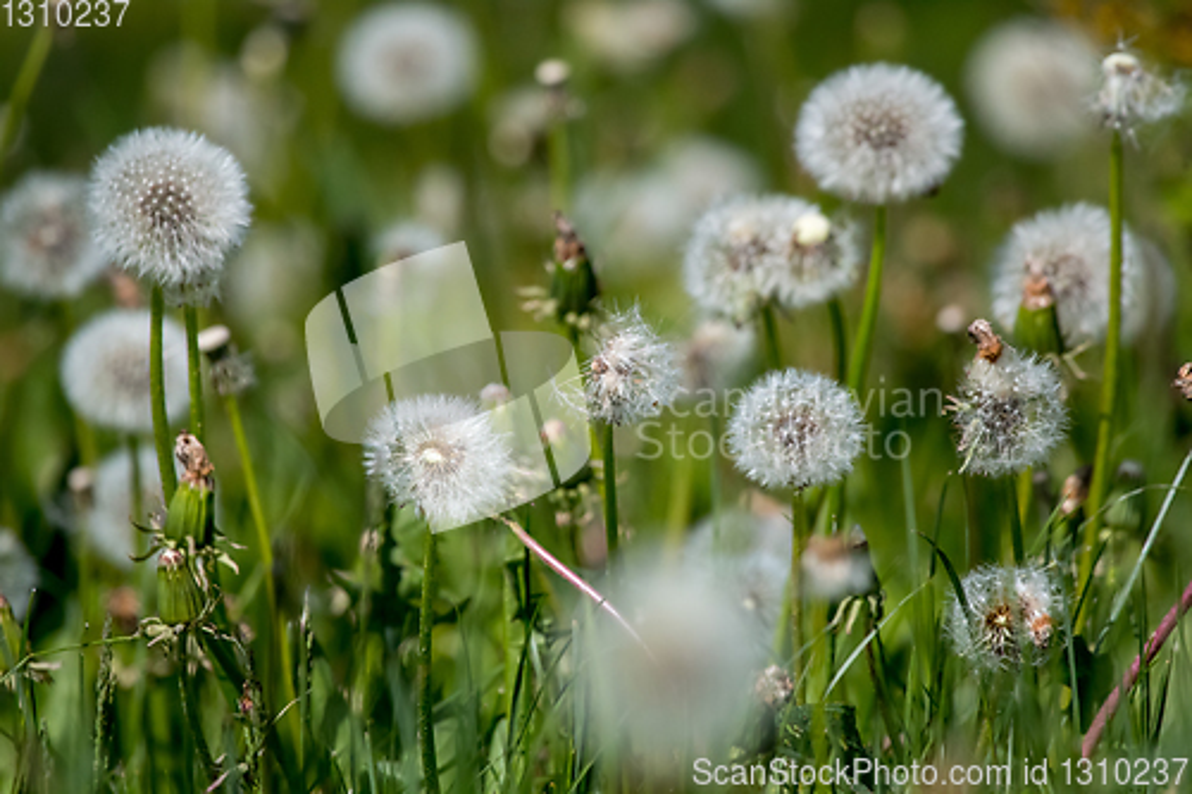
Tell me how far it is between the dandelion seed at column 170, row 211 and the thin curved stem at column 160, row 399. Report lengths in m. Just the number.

0.049

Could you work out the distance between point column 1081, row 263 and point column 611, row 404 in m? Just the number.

0.191

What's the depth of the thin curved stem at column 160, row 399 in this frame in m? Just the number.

0.481

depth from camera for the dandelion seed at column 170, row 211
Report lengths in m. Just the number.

0.476

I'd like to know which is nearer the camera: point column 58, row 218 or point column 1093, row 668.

point column 1093, row 668

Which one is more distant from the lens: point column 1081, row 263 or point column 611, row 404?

point column 1081, row 263

